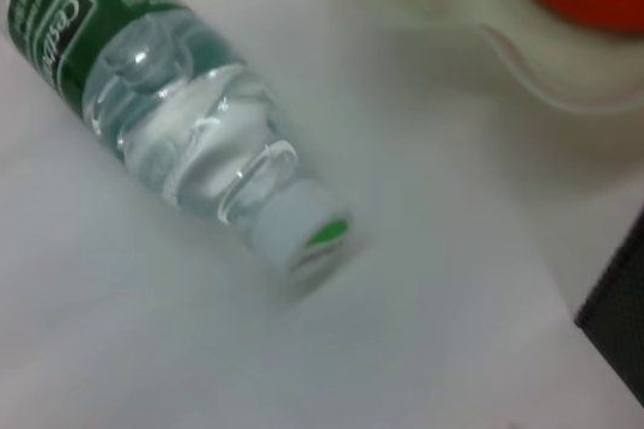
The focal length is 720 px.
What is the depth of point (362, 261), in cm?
26.6
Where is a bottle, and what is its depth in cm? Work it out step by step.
Pixel: (158, 84)
Edges: (108, 150), (226, 41)
Size in pixels = √((226 − 108)² + (150 − 41)²) = 161 px
Physical size ≈ 5.9 cm
Distance = focal length × physical size / size in pixels = 720 × 5.9 / 161 = 26.4 cm
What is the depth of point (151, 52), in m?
0.254
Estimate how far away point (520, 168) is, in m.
0.270
